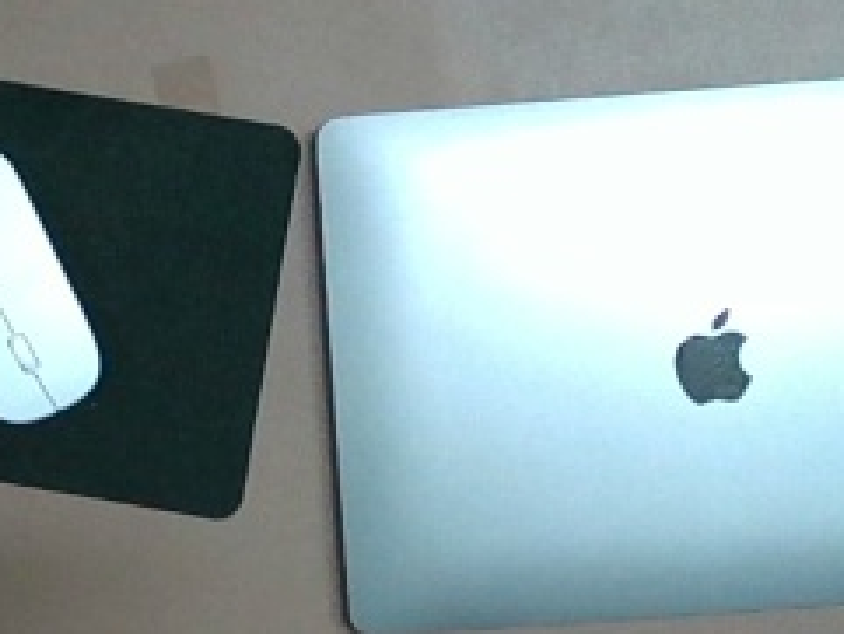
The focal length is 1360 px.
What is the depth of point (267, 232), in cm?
55.1
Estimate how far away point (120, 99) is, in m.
0.546
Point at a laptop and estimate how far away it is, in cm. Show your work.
Position in the image: (695, 348)
Endpoints: (699, 91), (734, 611)
Size in pixels = √((734 − 699)² + (611 − 91)²) = 521 px
True size ≈ 21.1 cm
Depth = focal length × true size ÷ size in pixels = 1360 × 21.1 ÷ 521 = 55.1 cm
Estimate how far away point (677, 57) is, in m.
0.536
